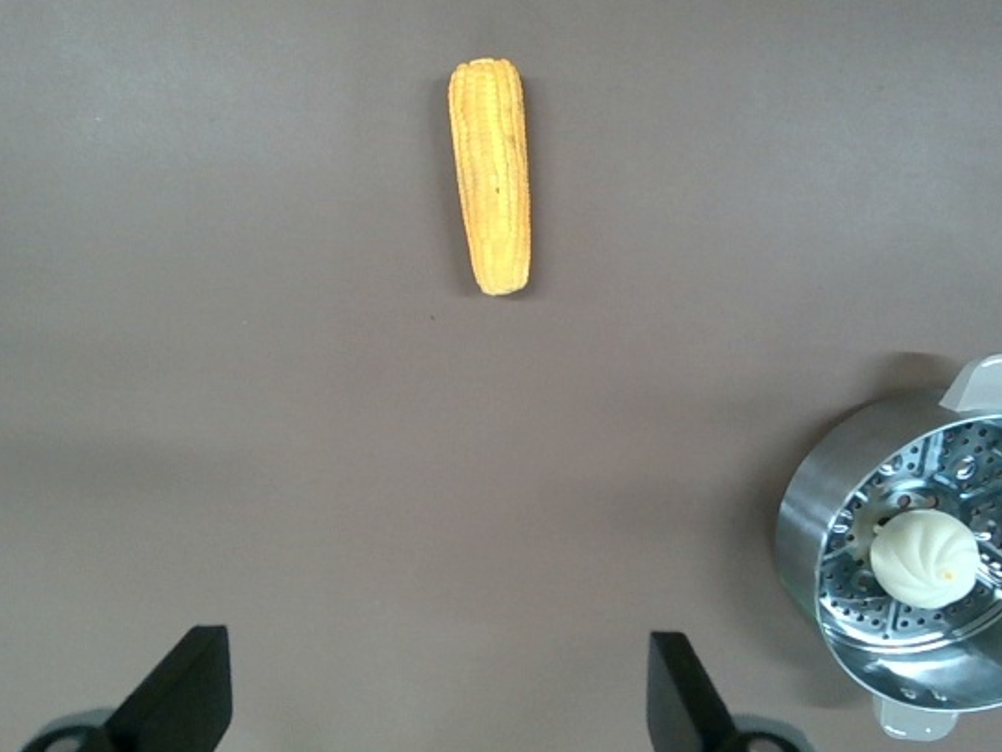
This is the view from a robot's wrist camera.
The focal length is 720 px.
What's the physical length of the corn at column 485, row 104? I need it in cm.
The overall length of the corn at column 485, row 104 works out to 15.4 cm.
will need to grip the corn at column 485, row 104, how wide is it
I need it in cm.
The real width of the corn at column 485, row 104 is roughly 4.6 cm.
